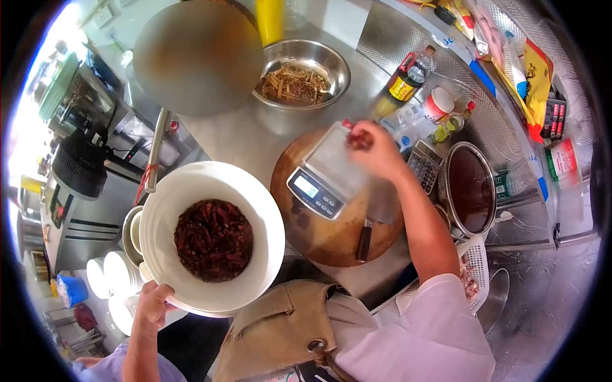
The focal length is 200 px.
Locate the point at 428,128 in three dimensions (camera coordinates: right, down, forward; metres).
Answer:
(0.487, -0.229, 0.653)

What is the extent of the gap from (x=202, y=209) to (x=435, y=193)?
84.6 cm

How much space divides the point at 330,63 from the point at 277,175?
445 mm

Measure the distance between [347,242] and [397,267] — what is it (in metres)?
0.238

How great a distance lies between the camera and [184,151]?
3.833 ft

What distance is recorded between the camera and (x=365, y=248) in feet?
1.635

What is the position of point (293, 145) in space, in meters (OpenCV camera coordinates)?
(-0.038, -0.115, 0.556)

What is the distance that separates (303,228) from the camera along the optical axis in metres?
0.517

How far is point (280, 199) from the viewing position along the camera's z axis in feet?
1.778

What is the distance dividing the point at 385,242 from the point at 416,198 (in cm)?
24.8

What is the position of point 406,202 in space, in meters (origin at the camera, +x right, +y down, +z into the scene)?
(0.186, 0.032, 0.333)

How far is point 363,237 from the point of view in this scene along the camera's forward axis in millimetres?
507

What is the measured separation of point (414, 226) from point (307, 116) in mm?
548

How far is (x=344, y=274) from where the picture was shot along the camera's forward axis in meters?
0.557

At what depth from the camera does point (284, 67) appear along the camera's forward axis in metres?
0.661

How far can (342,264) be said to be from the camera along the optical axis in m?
0.500

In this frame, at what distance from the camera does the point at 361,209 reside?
53.7 centimetres
